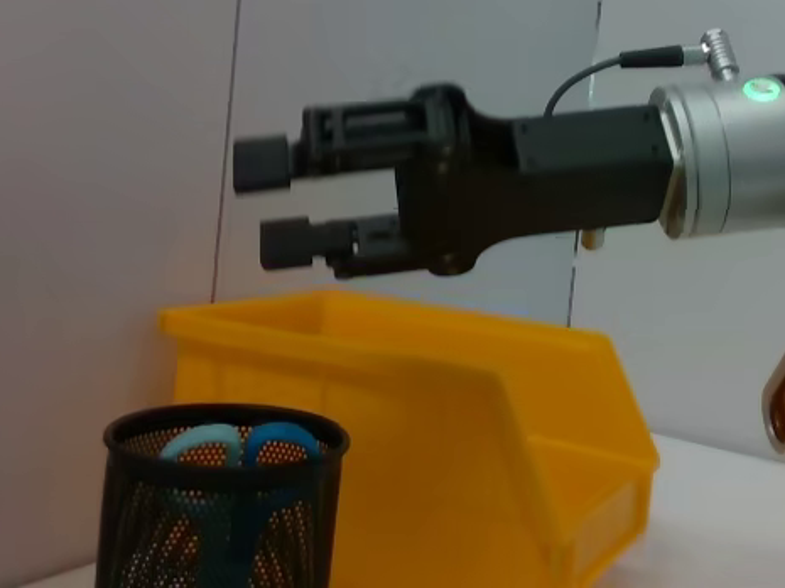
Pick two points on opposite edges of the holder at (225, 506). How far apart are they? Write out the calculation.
Real size ≈ 7.5 cm
Edge pixels: (103, 495), (338, 495)
Apparent size = 338 - 103 = 235 px
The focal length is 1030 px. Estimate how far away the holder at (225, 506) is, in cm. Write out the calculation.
Distance = focal length * real size / apparent size = 1030 * 7.5 / 235 = 32.9 cm
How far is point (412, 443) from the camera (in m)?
0.447
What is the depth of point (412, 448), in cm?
44.7
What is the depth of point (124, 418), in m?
0.364
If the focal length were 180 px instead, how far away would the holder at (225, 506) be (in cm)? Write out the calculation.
Distance = focal length * real size / apparent size = 180 * 7.5 / 235 = 5.7 cm
